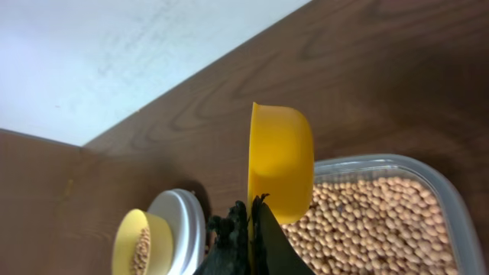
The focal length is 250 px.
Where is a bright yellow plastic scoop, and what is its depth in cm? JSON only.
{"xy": [280, 171], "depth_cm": 10.6}
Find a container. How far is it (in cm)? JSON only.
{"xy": [350, 169], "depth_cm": 20.3}
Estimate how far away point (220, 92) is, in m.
0.472
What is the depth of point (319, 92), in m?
0.324
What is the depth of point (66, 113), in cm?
75.7
